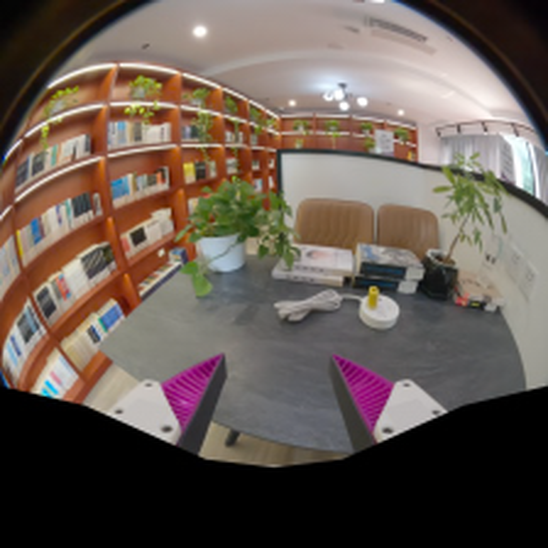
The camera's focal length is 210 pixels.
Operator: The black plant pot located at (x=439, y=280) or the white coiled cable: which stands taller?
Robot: the black plant pot
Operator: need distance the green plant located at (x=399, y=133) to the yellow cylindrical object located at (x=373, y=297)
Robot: about 191.0 inches
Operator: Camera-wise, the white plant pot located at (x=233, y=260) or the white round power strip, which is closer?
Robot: the white round power strip
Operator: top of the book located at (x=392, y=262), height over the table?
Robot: about 3.5 inches
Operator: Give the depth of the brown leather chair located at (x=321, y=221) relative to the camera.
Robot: about 41.8 inches
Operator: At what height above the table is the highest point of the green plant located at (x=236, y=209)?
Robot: about 10.8 inches
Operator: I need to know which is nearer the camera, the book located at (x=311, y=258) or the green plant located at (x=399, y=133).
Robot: the book
